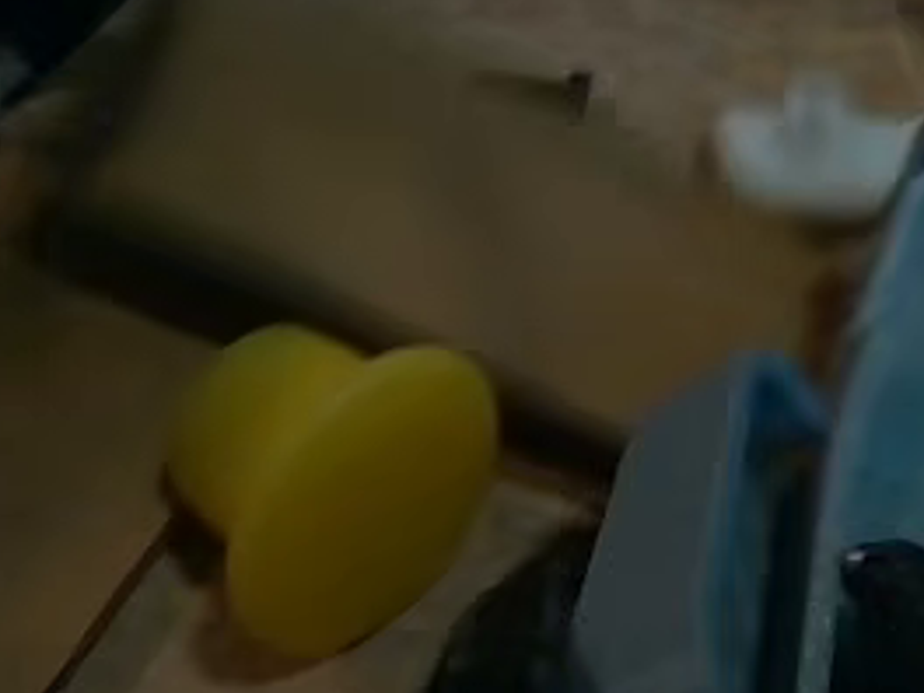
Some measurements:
the yellow cap width (cm):
2.7
camera depth of the yellow cap (cm):
11.8
